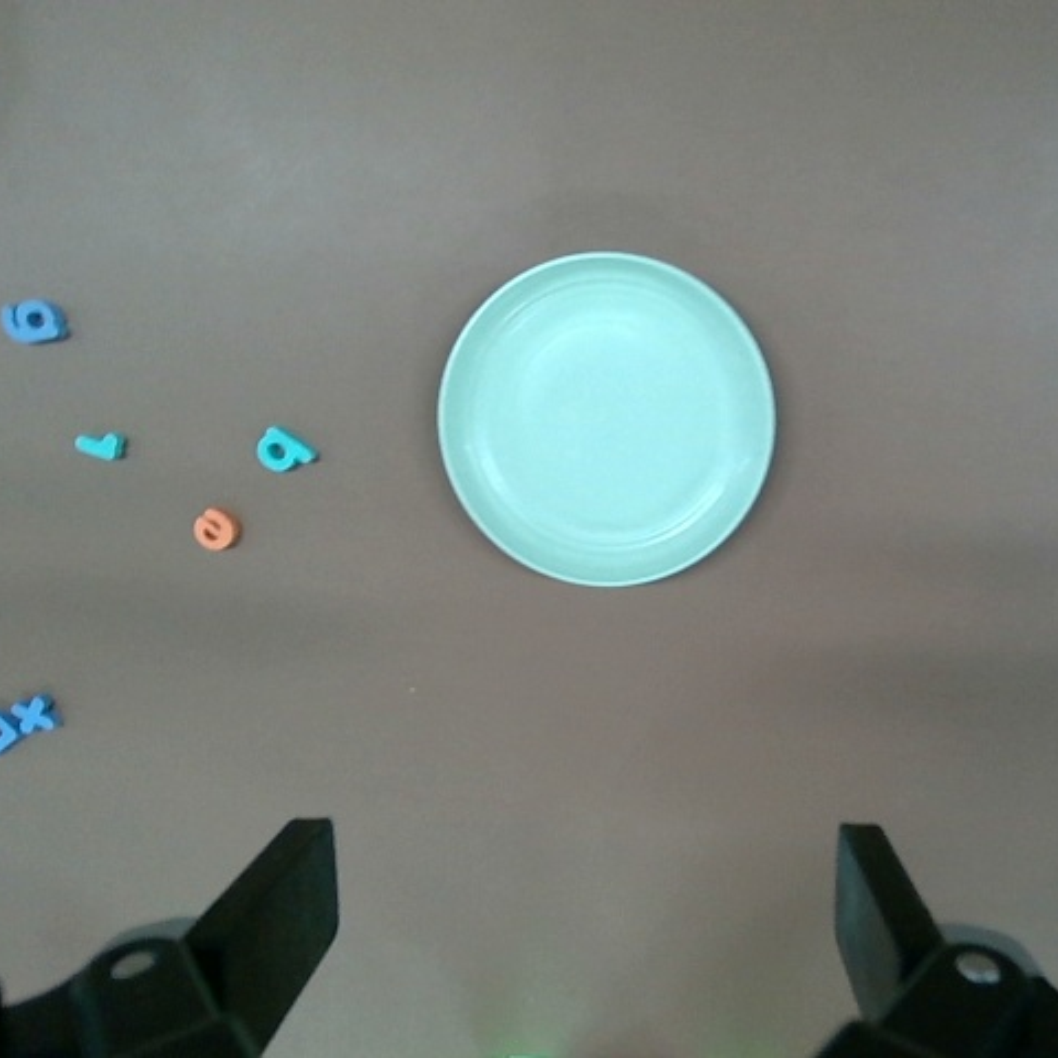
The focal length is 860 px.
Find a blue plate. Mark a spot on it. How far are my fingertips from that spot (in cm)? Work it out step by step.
Where the fingertips would meet: pixel (595, 843), depth ≈ 16.4 cm
Blue plate: pixel (605, 386), depth ≈ 52.2 cm
Forward = object depth − fingertip depth = 52.2 − 16.4 = 35.8 cm
Right of the fingertips ≈ -1.7 cm
Down from the fingertips ≈ -14.9 cm
Distance = √(forward² + right² + down²) = √(35.8² + (-1.7)² + (-14.9)²) = 38.8 cm
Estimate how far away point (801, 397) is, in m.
0.524
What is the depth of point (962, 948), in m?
0.109
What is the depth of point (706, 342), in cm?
50.9
